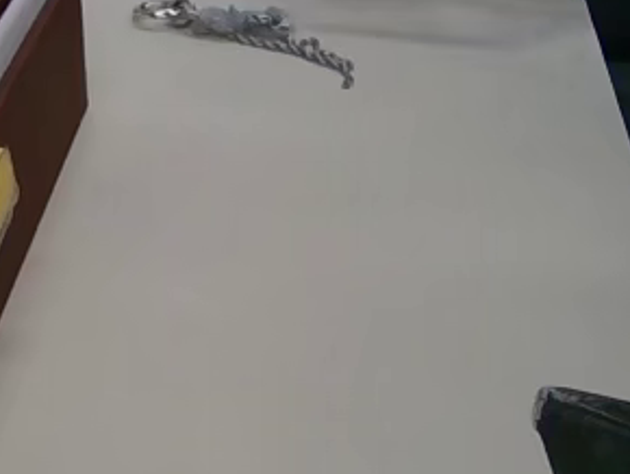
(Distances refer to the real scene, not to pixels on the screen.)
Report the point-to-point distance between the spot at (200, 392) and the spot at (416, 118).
14cm

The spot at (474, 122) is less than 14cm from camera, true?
no

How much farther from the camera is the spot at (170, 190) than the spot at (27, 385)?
6cm

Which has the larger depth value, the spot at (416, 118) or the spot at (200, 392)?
the spot at (416, 118)

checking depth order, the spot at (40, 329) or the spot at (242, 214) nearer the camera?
the spot at (40, 329)

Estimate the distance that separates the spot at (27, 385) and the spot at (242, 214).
9cm

